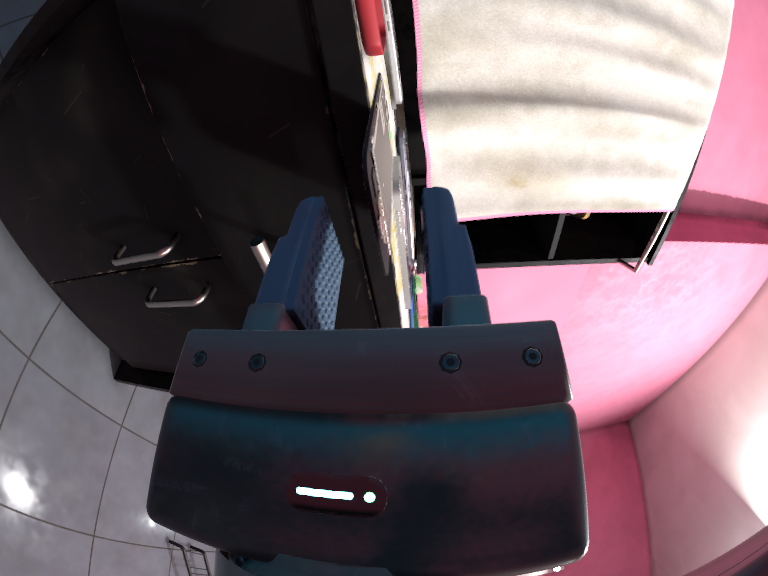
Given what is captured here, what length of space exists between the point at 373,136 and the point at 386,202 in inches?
1.56

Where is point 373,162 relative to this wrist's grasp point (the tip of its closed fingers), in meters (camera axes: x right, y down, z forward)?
(-0.002, -0.025, -0.011)

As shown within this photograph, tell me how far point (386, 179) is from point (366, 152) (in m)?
0.055

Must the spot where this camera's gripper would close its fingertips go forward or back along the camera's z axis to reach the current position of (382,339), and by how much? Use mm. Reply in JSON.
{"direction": "back", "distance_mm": 61}

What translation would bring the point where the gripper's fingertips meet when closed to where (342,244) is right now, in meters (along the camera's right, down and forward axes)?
(-0.025, -0.004, 0.076)

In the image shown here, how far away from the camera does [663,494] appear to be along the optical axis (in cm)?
126.0

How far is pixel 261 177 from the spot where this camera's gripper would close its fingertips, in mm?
89

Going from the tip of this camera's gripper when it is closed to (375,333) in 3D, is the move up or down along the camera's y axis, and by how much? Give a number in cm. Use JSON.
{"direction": "down", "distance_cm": 3.5}

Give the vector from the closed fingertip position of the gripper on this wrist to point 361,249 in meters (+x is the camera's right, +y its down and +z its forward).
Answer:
(-0.013, -0.001, 0.082)

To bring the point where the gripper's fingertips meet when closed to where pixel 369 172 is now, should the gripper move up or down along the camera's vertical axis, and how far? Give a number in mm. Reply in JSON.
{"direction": "up", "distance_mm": 17}

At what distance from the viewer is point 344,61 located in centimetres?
11.7

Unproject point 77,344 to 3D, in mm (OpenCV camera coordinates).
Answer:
(-663, 122, 448)

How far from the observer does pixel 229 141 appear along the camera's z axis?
15.0 cm

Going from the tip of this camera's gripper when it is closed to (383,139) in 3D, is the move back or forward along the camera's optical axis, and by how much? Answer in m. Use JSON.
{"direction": "forward", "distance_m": 0.029}

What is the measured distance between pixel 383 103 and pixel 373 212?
0.329 feet

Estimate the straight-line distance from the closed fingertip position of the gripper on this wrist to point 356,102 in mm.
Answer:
64

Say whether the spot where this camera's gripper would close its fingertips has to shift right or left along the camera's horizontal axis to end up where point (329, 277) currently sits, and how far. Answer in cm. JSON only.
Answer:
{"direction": "left", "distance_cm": 1.9}

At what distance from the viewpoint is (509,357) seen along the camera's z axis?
0.061 meters

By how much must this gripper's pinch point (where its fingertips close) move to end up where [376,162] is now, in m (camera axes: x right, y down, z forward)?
(-0.001, -0.027, -0.006)

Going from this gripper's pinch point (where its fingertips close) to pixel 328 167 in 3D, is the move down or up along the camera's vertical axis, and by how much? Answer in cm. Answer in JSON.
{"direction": "up", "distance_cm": 4.1}
